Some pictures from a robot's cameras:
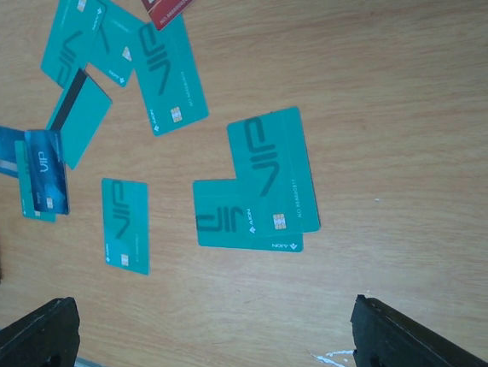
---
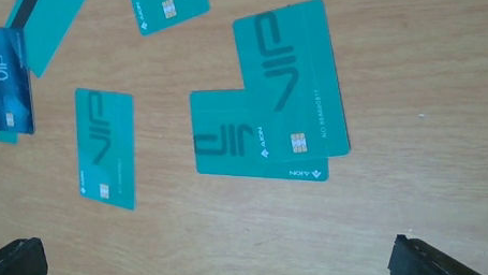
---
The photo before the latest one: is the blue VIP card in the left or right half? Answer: left
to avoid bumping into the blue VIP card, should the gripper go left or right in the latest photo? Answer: right
